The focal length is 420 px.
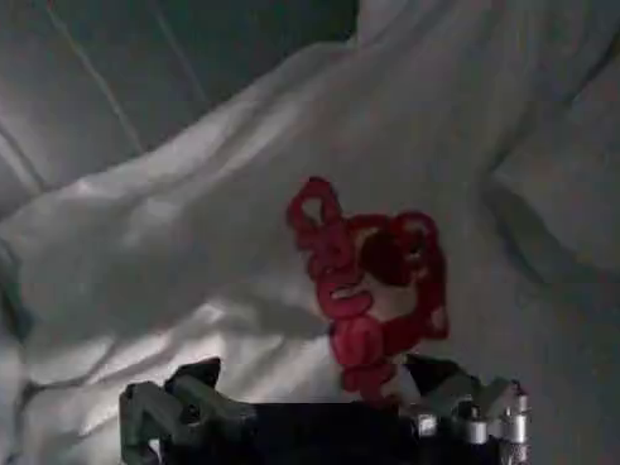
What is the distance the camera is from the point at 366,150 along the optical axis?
0.777 ft

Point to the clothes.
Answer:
(214, 254)

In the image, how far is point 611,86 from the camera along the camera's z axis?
0.815 feet

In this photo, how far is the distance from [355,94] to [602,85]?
143mm

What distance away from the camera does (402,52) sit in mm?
237

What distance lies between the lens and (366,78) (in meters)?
0.235

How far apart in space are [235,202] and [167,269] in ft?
0.169

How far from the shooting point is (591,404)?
22.9 cm

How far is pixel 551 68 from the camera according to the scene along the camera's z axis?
0.248 m

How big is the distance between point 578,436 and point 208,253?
8.63 inches

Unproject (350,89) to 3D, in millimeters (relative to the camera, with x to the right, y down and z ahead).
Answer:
(22, -80, 233)

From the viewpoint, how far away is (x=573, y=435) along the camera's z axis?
227 millimetres

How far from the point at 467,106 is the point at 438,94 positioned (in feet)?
0.060

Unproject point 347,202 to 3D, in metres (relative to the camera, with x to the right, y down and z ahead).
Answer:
(0.021, -0.017, 0.236)

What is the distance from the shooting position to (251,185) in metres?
0.231
